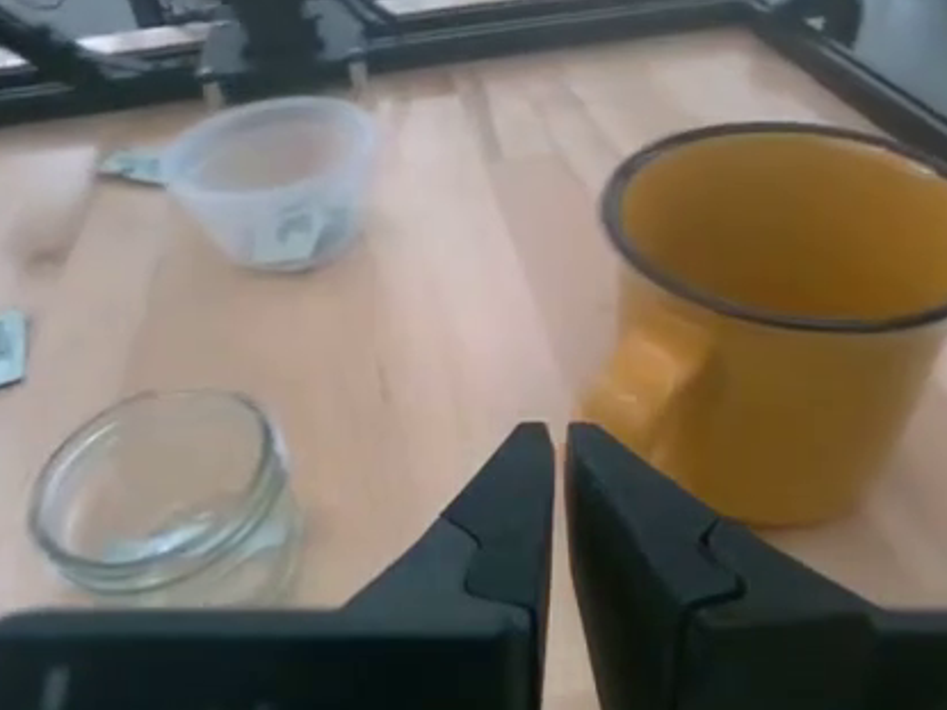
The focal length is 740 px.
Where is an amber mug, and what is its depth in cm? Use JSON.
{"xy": [811, 247], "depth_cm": 26.2}
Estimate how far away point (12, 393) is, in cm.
31.4
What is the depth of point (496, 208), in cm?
40.2
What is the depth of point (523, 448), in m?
0.09
